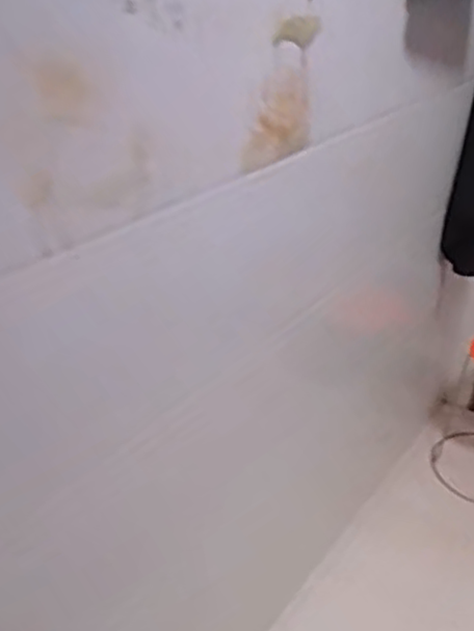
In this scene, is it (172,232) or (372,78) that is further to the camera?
(372,78)

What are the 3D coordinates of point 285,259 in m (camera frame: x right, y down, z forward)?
(0.072, -0.081, 1.081)

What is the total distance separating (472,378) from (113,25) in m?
1.884

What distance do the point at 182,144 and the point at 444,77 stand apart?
0.766 meters

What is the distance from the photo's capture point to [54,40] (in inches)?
26.00

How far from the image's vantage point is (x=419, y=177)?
152.9cm

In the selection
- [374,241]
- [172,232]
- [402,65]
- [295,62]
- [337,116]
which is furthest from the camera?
[374,241]

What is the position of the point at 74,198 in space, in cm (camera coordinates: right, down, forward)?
(-15.6, -11.2, 72.9)

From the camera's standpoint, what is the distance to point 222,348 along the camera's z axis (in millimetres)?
1033

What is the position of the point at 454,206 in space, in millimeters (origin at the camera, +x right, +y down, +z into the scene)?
(526, -264, 1748)

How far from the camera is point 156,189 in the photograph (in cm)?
83.6

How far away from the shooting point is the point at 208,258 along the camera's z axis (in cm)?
93.7

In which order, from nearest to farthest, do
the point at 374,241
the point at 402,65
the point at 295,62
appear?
the point at 295,62 < the point at 402,65 < the point at 374,241

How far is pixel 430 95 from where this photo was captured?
55.11 inches

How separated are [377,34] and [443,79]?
0.296m

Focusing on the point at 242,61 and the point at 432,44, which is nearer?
the point at 242,61

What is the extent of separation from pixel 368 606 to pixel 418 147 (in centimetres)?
109.2

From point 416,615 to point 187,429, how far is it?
1.071m

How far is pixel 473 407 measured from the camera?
7.662 feet

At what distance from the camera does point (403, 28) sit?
1.228 m

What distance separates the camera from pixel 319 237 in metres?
1.194

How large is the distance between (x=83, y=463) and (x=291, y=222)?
468mm

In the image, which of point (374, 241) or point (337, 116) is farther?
point (374, 241)
